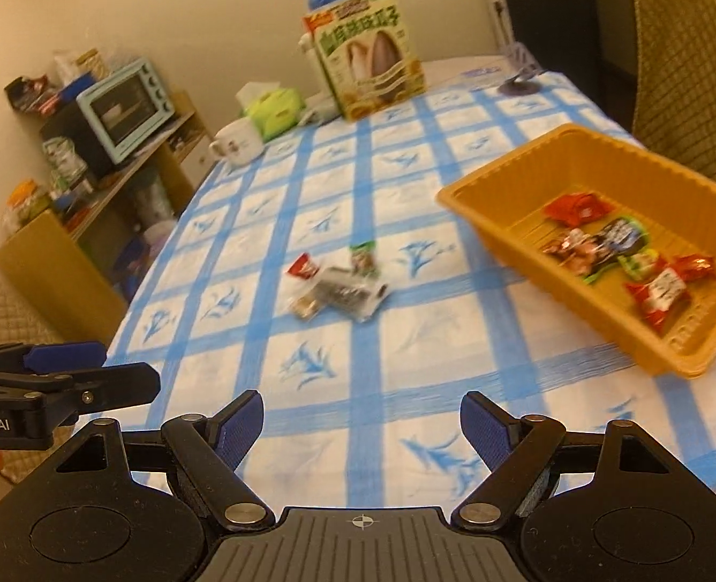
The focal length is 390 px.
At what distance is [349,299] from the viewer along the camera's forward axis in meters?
0.375

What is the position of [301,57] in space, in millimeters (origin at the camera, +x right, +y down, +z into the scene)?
(-210, -872, 1306)

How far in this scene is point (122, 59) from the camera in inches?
46.39

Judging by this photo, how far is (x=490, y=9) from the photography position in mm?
1102

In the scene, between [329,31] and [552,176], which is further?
[329,31]

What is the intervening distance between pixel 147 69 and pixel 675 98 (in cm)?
174.0

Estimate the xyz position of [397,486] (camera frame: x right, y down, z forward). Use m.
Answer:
(0.027, 0.134, 0.253)

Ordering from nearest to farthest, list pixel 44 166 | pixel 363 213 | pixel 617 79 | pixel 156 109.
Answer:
1. pixel 363 213
2. pixel 44 166
3. pixel 156 109
4. pixel 617 79

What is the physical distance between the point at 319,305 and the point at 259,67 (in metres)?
1.325

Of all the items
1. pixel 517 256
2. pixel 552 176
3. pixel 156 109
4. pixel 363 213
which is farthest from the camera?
pixel 156 109

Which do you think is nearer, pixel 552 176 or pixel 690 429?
pixel 690 429

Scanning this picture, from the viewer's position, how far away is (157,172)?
1.311m

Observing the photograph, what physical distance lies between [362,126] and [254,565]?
2.531 feet

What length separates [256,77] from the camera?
4.506ft

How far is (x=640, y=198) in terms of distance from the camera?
13.20 inches

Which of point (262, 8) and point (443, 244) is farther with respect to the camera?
point (262, 8)

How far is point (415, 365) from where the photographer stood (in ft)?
1.049

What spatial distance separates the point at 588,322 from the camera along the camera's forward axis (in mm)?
281

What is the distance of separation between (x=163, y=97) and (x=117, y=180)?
51.7 cm

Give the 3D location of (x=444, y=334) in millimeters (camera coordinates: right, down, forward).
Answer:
(73, 36, 332)

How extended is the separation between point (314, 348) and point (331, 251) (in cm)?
14.0

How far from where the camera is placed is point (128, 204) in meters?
1.407

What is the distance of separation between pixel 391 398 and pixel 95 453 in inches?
10.02
